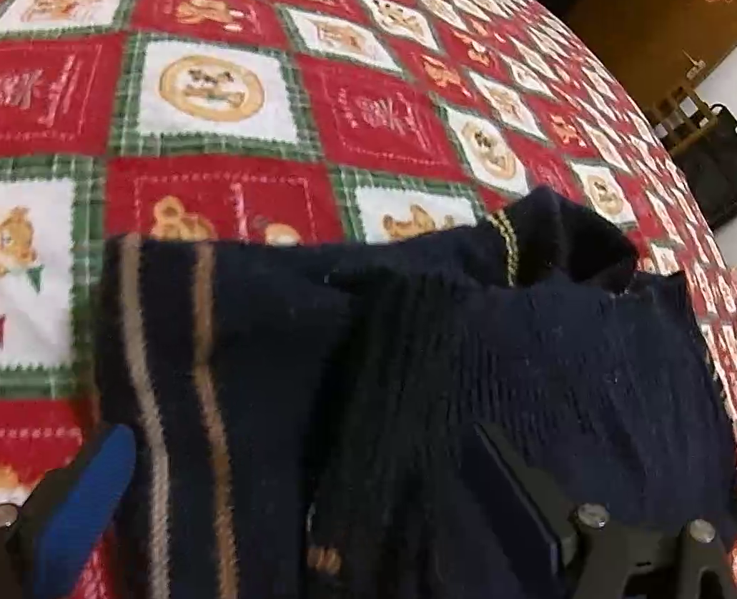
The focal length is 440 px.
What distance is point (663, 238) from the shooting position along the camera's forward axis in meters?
0.454

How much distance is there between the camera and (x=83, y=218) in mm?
135

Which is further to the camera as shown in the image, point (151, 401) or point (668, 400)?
point (668, 400)

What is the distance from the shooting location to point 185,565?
98 millimetres

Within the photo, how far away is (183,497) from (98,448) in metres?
0.036

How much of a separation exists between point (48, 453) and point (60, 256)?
0.227 ft

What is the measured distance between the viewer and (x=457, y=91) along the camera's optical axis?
32.9 centimetres

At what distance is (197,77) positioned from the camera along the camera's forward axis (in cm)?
19.8

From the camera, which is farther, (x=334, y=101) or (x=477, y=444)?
(x=334, y=101)

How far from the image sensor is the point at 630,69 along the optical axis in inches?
73.48

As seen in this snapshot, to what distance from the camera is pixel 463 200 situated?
0.803 feet

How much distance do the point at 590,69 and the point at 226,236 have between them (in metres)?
0.944

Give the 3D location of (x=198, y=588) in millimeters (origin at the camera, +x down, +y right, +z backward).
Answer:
(82, -44, -97)

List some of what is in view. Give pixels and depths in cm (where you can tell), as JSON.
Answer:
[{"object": "bed", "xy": [23, 103], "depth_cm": 14.3}, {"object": "navy sweater", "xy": [452, 360]}]

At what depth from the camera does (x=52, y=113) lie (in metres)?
0.149

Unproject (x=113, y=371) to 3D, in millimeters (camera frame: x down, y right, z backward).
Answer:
(21, -74, -112)

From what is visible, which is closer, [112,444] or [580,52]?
[112,444]

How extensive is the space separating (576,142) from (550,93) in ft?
0.320
